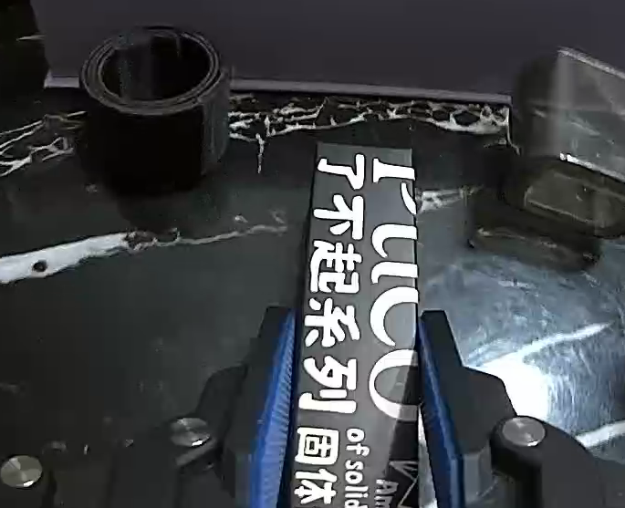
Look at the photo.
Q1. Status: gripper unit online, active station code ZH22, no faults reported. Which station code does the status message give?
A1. The active station code is ZH22.

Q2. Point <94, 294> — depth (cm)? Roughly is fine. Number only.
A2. 14

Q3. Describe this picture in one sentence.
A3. A gripper with blue-lined jaws is around a dark box with white Chinese and English lettering on a black marble-patterned surface, with a rolled black strip and a clear, see-through object behind it.

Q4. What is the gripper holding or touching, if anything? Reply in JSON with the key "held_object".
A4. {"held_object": "dark box with white Chinese and English lettering"}

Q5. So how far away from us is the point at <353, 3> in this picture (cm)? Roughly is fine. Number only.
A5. 15

